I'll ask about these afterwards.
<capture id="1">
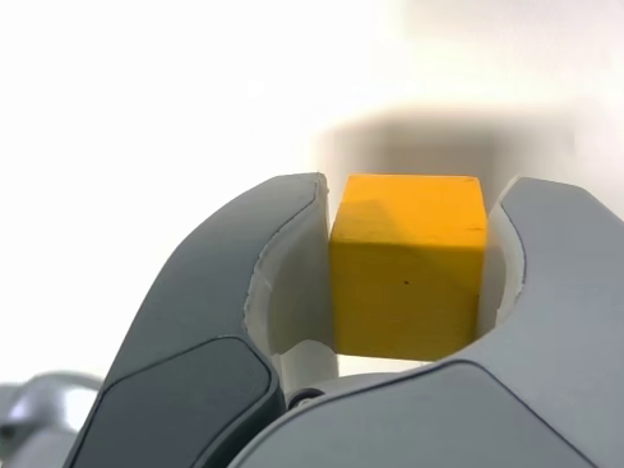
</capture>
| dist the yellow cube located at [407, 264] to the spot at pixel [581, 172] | 12 centimeters |
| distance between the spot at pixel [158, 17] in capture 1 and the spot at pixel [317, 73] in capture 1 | 6 centimeters |
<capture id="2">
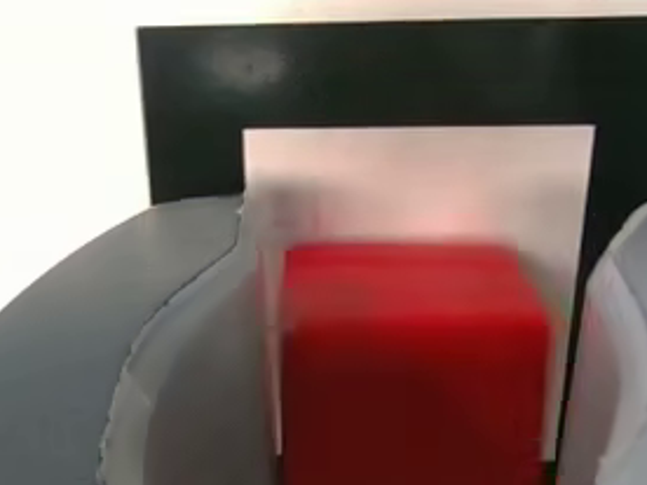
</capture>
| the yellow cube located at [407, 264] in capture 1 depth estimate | 12 centimeters |
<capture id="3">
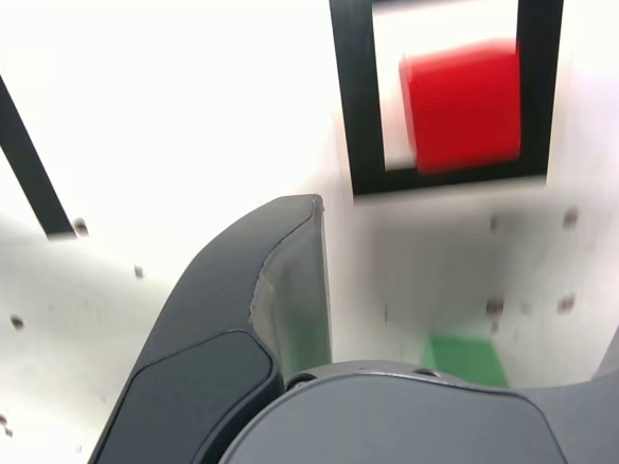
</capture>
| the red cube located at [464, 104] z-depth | 16 centimeters |
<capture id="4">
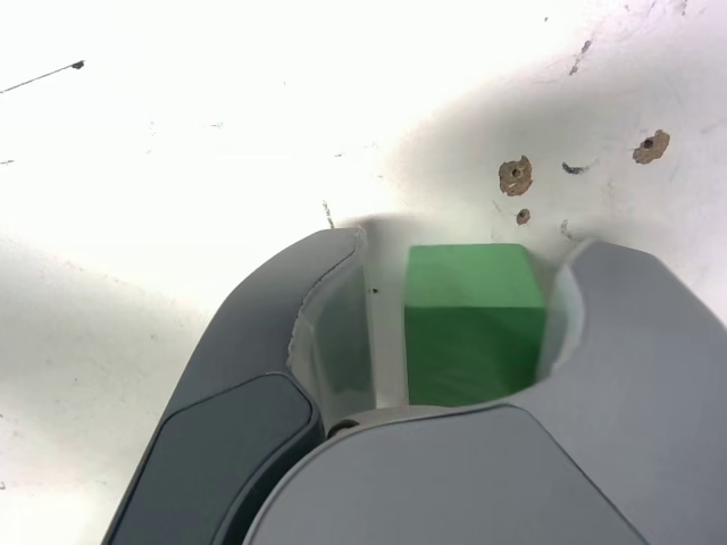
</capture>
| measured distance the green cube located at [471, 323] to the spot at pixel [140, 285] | 14 centimeters |
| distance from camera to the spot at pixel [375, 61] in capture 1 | 19 centimeters |
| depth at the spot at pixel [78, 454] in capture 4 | 25 centimeters |
